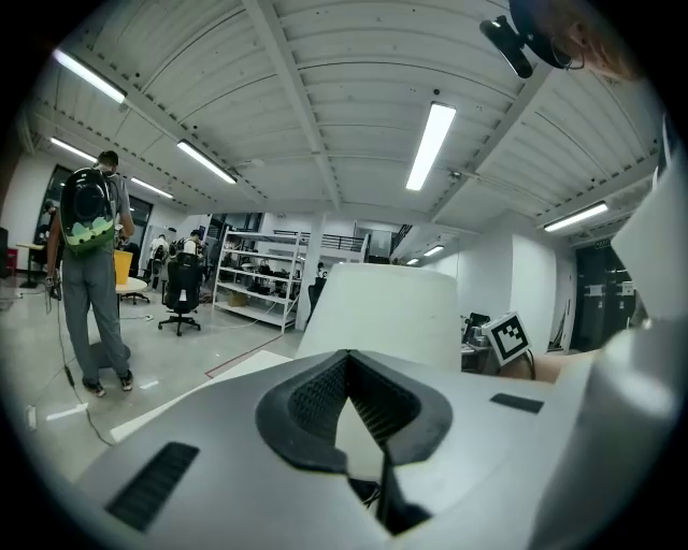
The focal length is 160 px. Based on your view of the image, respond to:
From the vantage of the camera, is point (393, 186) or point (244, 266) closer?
point (393, 186)

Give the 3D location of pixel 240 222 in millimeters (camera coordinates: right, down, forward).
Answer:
(-3901, -1867, 5286)

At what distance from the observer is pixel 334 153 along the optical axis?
75.73 inches

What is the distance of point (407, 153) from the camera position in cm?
178.7

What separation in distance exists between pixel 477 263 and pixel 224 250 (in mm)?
5758

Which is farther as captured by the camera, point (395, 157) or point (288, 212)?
point (288, 212)

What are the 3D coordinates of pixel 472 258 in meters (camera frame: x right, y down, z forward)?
(2.991, -0.341, 3.224)

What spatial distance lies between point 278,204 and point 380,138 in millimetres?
2905

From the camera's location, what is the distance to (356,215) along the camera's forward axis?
3.438 meters

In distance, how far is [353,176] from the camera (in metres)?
2.541

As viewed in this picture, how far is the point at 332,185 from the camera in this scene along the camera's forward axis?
2668 millimetres

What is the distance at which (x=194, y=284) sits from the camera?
1.861 m

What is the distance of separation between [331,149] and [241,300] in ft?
11.671

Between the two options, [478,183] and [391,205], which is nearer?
[478,183]

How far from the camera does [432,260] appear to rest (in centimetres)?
499.9

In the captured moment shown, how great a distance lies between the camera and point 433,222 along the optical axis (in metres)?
3.170

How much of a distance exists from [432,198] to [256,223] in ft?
18.412

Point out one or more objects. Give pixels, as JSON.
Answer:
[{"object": "shade", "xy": [387, 313]}]
